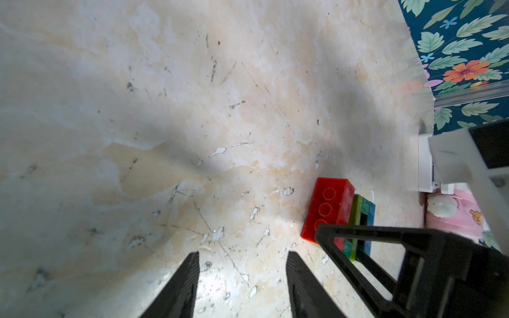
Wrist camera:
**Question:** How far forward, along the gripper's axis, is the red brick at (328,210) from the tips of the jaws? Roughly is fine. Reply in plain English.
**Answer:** 7 cm along the approach axis.

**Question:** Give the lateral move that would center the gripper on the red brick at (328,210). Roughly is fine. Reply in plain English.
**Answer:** About 8 cm to the right, I think.

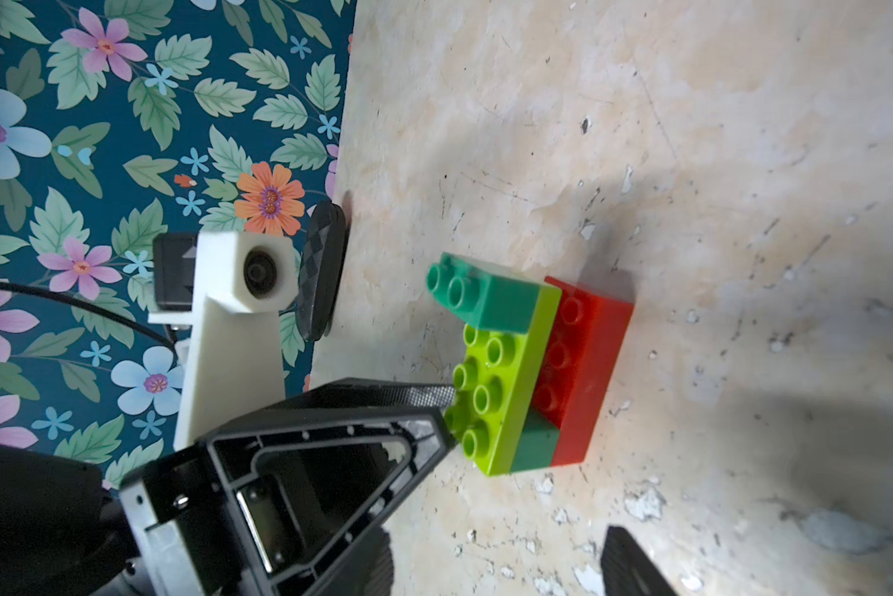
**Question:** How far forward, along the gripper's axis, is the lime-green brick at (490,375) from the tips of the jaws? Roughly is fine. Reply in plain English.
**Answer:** 5 cm along the approach axis.

